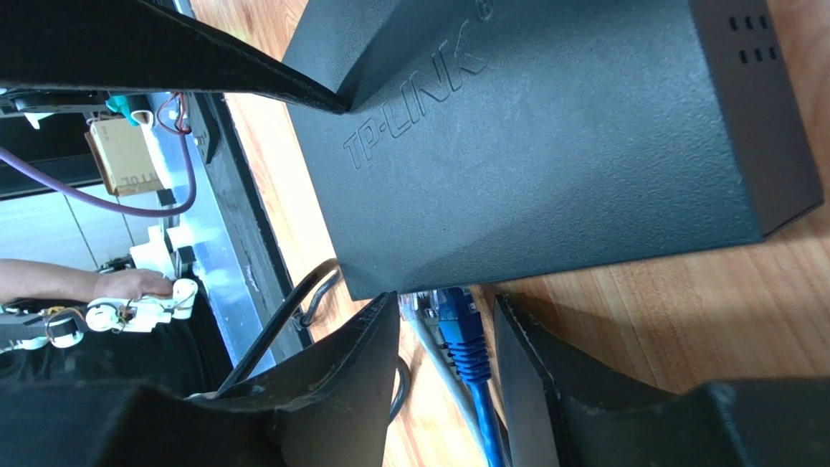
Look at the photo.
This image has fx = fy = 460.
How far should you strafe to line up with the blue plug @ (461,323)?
right: 0.3 cm
